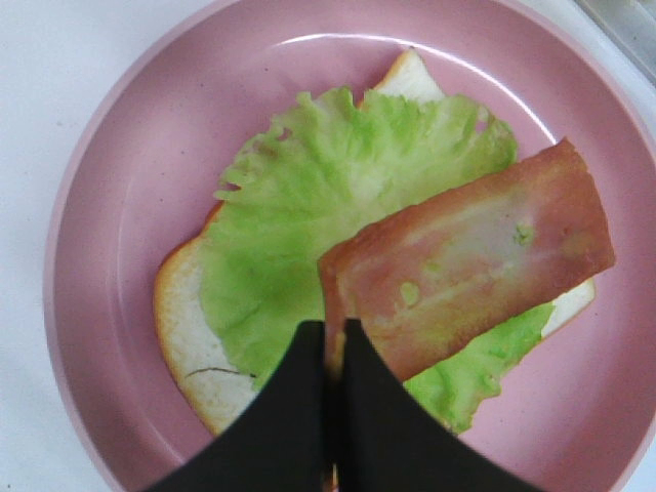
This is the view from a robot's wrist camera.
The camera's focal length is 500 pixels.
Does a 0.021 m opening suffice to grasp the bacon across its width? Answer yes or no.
no
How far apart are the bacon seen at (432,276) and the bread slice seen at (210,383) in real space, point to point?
roughly 0.083 m
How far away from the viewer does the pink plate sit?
roughly 0.187 m
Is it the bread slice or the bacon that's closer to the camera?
the bacon
